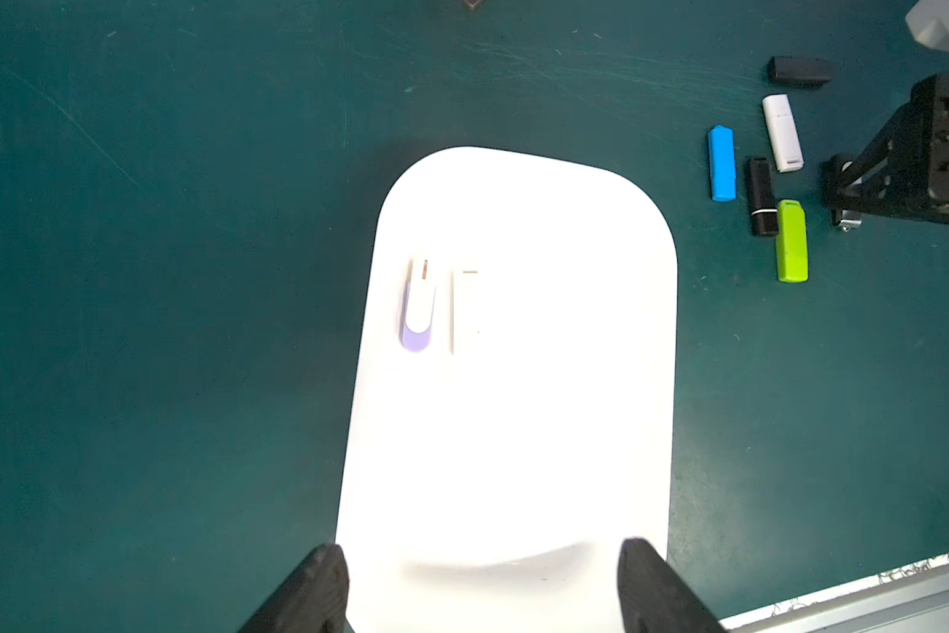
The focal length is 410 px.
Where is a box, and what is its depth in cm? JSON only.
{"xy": [508, 456], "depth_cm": 26.6}
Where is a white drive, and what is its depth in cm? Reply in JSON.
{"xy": [468, 308], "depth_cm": 27.1}
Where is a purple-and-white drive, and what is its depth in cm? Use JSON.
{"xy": [416, 308], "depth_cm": 25.9}
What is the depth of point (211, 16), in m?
0.274
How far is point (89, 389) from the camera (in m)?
0.241
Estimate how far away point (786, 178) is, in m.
0.318
